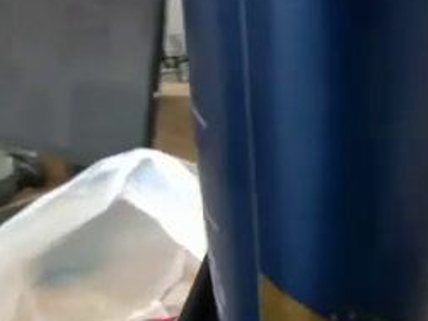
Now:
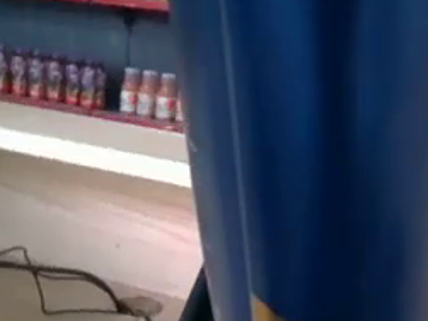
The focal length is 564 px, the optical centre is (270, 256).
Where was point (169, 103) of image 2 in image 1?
hidden
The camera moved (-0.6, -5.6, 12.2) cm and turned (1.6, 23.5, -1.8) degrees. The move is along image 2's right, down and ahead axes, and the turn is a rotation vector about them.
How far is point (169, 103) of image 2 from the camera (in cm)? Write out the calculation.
Match in image 1: hidden, so can't triangulate
Depth by eye ~ 200.4 cm
